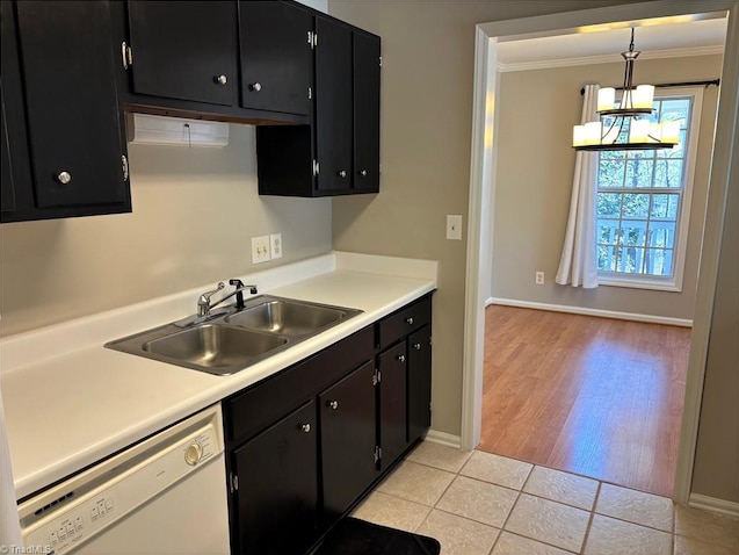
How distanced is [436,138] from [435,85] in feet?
0.83

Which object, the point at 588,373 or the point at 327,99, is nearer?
the point at 327,99

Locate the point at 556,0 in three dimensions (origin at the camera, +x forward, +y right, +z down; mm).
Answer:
(2372, 799, -1184)

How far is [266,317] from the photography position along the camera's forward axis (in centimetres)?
241

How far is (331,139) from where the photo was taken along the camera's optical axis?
246cm

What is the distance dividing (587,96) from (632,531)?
3.98 m

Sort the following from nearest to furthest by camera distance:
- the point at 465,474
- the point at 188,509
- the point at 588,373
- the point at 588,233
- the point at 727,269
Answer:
the point at 188,509, the point at 727,269, the point at 465,474, the point at 588,373, the point at 588,233

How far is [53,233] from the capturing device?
1.73 m

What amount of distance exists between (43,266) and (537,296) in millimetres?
4949

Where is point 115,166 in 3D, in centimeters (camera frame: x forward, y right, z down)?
(150, -69, -30)

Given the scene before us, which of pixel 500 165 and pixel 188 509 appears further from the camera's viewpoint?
pixel 500 165

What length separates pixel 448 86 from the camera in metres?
2.65

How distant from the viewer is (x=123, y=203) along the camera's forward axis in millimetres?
1549

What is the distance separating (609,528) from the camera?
2323mm

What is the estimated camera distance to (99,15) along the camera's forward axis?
1.41m

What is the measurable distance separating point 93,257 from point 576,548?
2.12 metres

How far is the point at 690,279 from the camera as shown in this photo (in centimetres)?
509

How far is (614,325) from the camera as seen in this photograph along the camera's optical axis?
5271 millimetres

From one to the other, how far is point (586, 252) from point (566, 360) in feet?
4.74

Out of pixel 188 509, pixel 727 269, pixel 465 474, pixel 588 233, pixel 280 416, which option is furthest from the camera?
pixel 588 233

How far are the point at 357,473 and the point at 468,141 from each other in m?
1.59

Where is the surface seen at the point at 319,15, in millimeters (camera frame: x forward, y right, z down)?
(2303, -207, -1087)

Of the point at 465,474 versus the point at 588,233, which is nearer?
the point at 465,474
